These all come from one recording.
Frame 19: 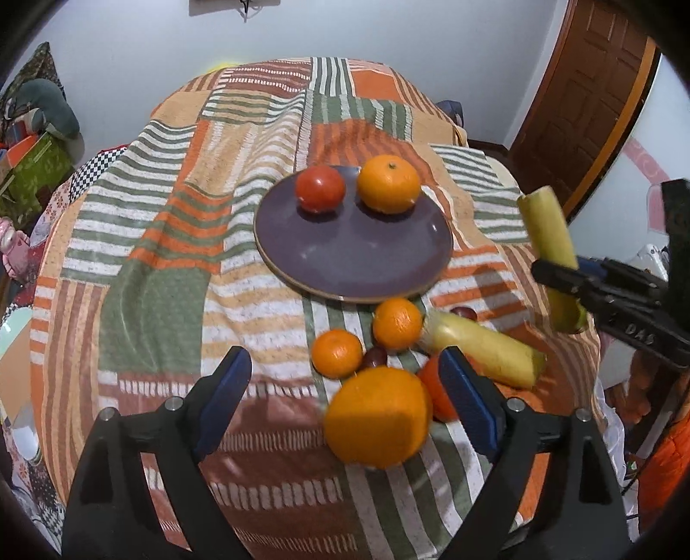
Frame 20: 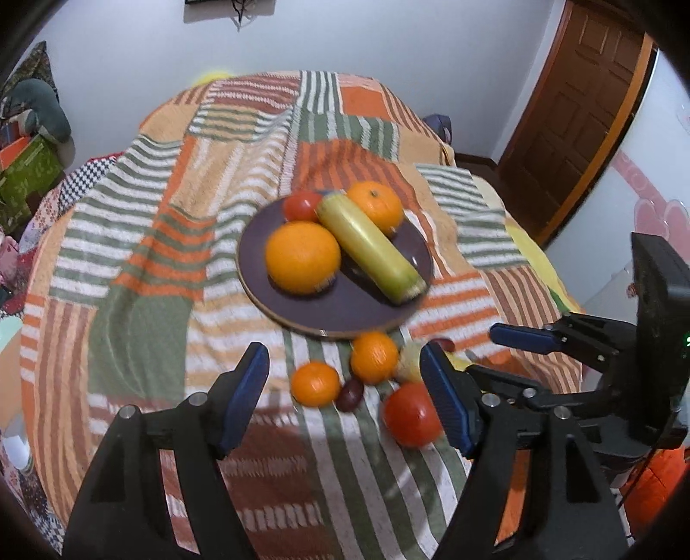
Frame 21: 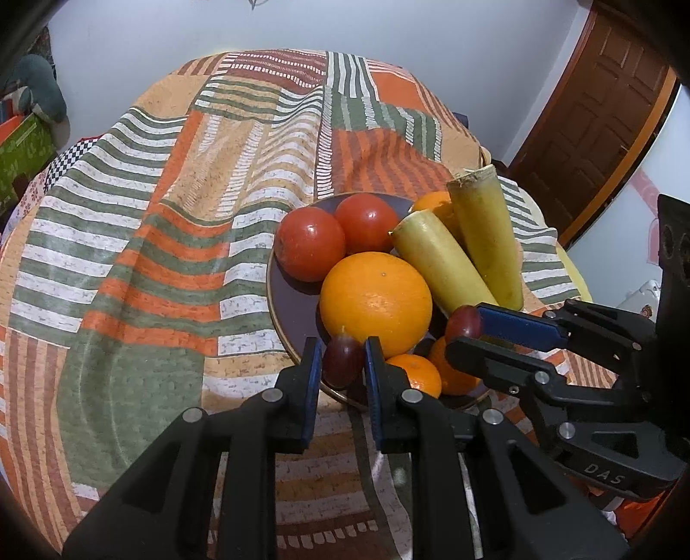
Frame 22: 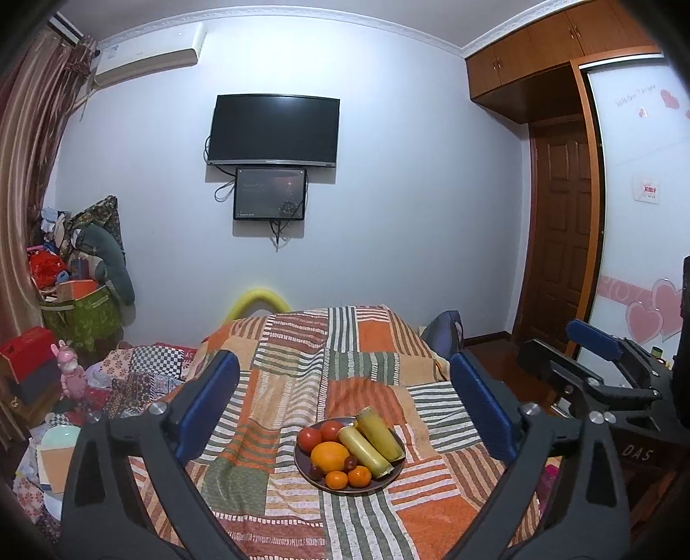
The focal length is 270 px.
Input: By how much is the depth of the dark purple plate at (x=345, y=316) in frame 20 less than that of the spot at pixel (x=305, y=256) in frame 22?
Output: 1299 millimeters
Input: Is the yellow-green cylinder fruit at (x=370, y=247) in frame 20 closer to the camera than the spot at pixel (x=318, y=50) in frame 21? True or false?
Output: true
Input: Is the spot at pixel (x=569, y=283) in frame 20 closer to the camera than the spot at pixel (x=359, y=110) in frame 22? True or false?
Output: true
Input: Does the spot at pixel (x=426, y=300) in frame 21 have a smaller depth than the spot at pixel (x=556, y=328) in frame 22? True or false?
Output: true
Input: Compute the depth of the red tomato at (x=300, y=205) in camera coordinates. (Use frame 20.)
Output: 241 millimeters
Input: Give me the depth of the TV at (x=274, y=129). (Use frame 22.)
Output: 1236 millimeters
